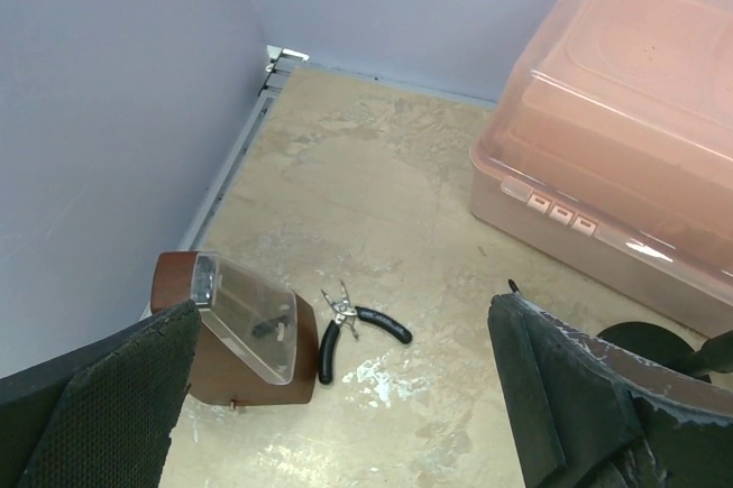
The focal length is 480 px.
Would moving the gripper right in the camera's view bring it closer to the brown wooden metronome near (258,344)?
no
If the gripper visits the brown wooden metronome near (258,344) and then comes home, is the homeward part of the trip rightward as seen from the wrist camera?
yes
